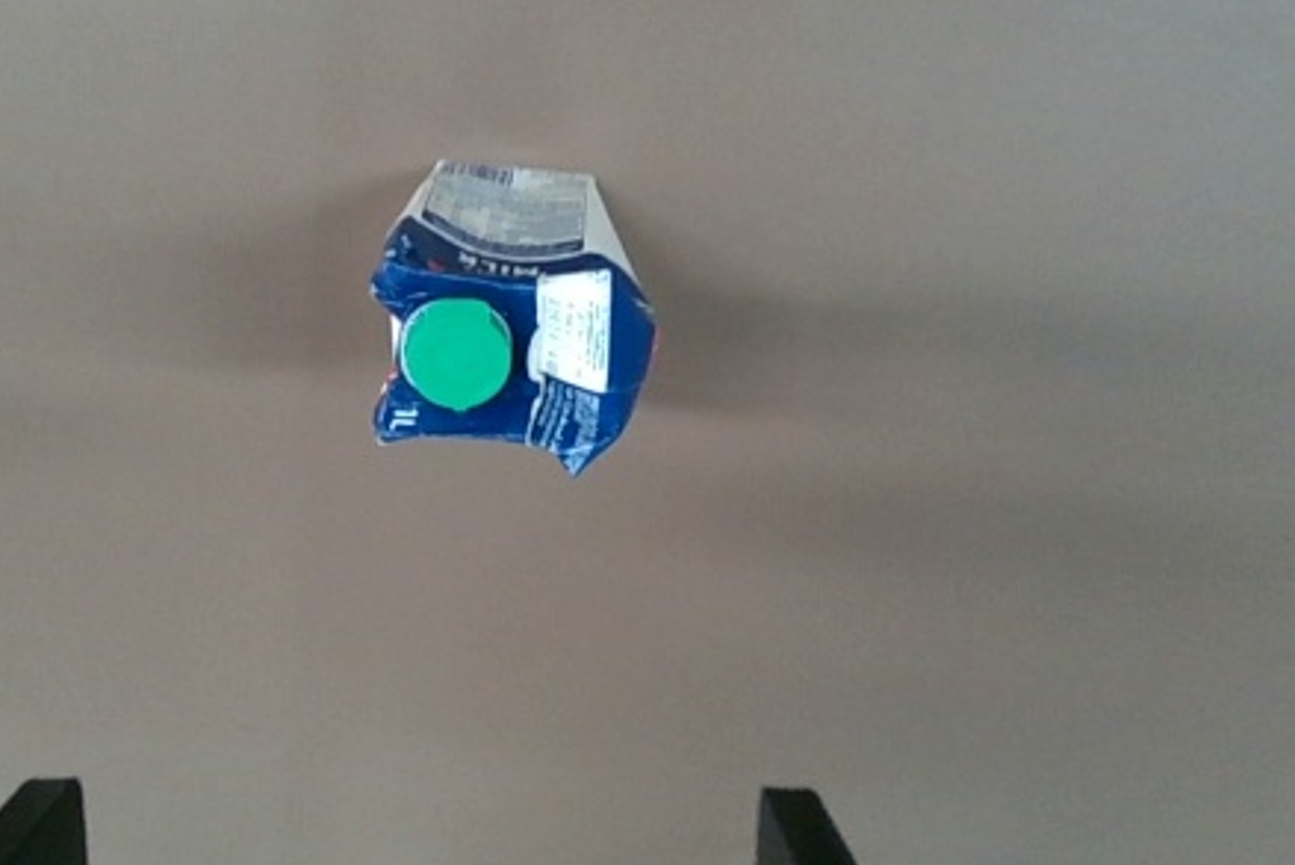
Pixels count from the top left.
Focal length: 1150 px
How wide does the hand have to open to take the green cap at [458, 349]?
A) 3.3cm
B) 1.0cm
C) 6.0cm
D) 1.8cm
A
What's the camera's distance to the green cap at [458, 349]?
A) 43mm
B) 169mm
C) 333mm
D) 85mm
C
